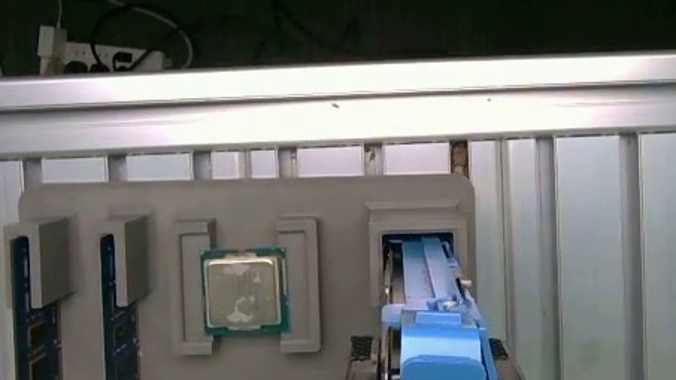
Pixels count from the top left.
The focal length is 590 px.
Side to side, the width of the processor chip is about 0.034 meters.
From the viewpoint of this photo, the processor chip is 0.255 meters away.
